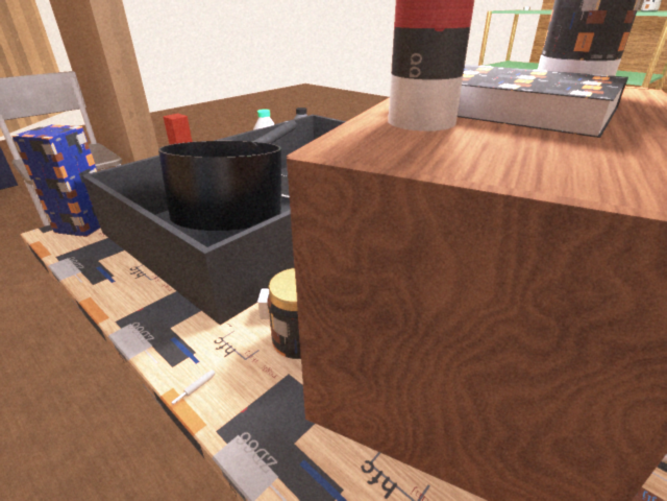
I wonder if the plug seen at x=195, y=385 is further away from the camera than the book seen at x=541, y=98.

yes

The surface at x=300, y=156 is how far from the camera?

Depth: 28.2 cm.

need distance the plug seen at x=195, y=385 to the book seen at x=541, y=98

They're about 45.5 cm apart.

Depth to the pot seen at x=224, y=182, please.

60.2 cm, roughly.

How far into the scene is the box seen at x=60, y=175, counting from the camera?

That's 70.7 cm.

